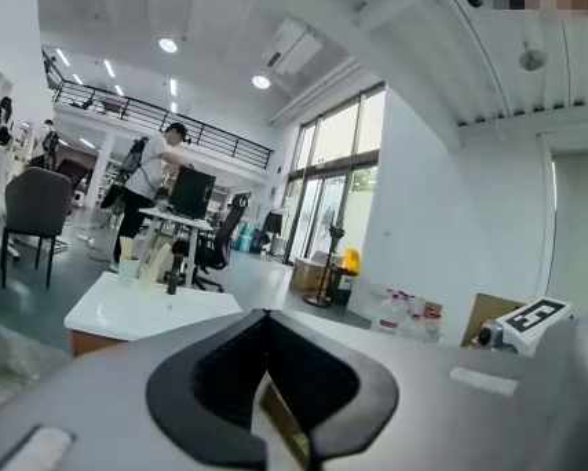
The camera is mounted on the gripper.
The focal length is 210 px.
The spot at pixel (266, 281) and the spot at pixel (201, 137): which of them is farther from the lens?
The spot at pixel (201, 137)
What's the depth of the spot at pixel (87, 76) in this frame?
3.42 m
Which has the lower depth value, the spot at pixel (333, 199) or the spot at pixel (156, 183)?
The spot at pixel (156, 183)
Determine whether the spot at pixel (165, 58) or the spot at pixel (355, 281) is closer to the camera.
The spot at pixel (355, 281)
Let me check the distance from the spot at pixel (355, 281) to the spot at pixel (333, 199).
2.03 m
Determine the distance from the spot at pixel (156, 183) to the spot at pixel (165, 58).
5.89 m
